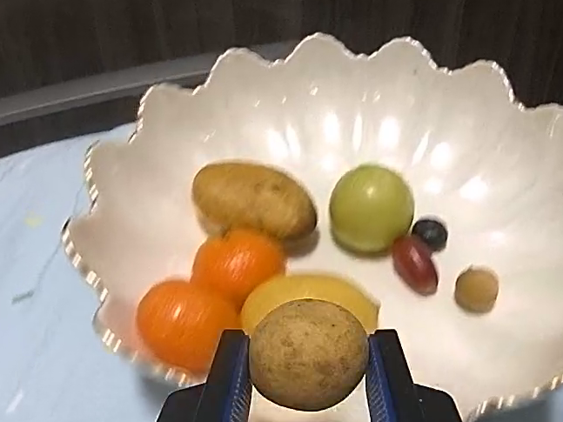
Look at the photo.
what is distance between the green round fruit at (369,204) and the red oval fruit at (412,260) 0.037 metres
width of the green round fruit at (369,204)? 0.046 metres
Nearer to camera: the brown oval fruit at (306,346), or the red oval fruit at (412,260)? the brown oval fruit
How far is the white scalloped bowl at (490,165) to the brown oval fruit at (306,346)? 0.255 metres
